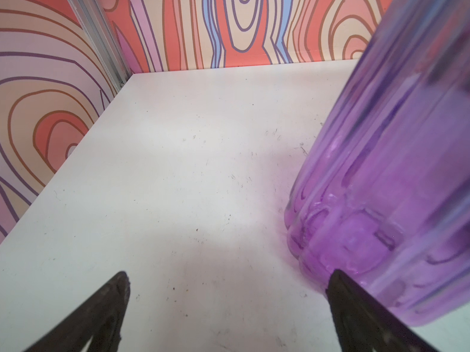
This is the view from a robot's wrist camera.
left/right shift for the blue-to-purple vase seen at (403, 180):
0.058 metres to the right
